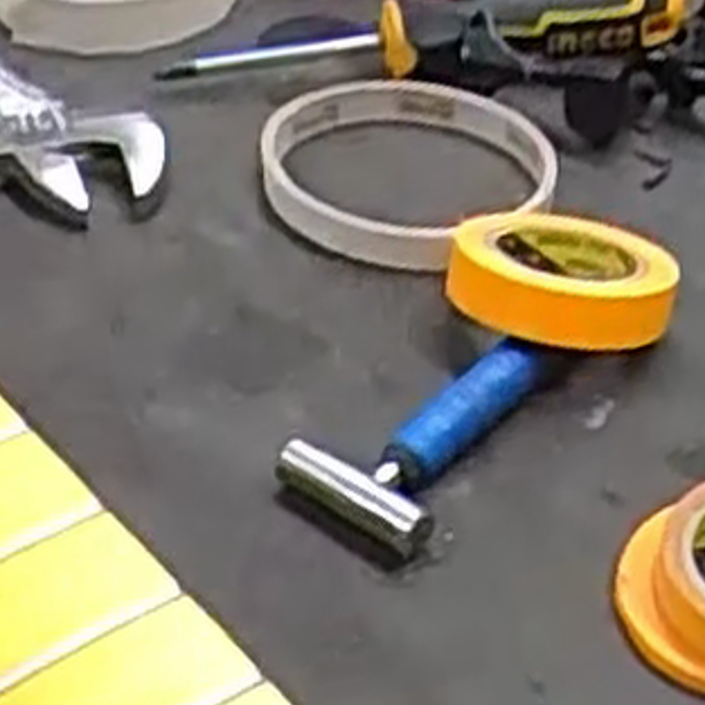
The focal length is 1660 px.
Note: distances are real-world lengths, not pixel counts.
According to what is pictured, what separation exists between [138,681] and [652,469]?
175 millimetres

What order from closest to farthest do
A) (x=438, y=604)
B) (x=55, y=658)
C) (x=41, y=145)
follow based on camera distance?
(x=55, y=658)
(x=438, y=604)
(x=41, y=145)

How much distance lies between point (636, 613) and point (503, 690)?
38mm

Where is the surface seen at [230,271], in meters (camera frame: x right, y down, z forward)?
(-0.034, -0.022, 0.473)

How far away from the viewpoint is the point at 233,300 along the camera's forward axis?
0.458 meters

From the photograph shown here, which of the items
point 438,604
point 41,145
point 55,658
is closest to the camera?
point 55,658

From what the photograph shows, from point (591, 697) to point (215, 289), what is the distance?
16.9cm

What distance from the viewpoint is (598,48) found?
53.4 centimetres

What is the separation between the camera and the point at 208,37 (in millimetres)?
565

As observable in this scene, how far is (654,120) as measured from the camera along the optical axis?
21.18 inches

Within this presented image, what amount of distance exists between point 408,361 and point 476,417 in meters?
0.033

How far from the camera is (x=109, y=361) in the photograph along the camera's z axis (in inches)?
17.35

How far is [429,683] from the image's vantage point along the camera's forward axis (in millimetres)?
354

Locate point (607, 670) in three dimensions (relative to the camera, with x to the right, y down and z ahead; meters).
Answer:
(0.056, 0.070, 0.360)

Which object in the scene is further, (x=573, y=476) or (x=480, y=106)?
(x=480, y=106)

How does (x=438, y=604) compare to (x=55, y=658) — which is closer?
(x=55, y=658)

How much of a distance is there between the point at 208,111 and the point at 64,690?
28.7cm

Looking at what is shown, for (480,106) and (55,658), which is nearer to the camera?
(55,658)

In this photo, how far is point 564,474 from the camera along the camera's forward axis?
40.8 cm

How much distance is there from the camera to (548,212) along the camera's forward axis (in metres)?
0.470

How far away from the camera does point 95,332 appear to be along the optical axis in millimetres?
453

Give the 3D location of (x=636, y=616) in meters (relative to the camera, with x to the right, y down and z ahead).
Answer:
(0.064, 0.059, 0.369)

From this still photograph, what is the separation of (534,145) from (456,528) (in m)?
0.160
